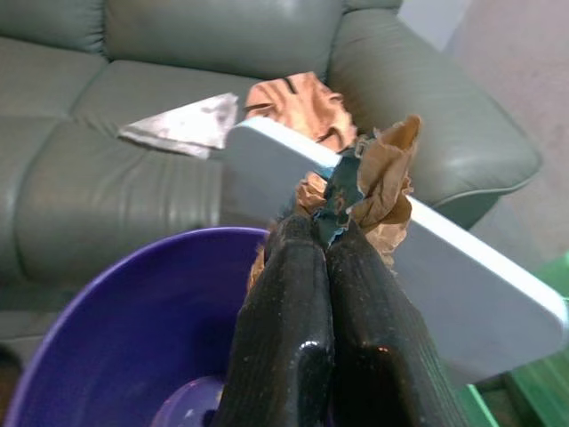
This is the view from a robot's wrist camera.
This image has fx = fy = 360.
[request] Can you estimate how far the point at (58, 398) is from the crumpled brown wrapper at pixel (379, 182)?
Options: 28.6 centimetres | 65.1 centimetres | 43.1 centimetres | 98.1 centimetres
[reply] 28.6 centimetres
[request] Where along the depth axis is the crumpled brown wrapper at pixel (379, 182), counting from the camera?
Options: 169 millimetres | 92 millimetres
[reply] 92 millimetres
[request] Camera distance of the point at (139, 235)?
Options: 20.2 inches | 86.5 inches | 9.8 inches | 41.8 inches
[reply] 20.2 inches
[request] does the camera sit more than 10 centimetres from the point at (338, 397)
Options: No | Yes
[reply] No
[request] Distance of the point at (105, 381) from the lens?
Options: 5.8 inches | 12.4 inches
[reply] 12.4 inches
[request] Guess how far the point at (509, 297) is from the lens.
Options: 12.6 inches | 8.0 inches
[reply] 12.6 inches
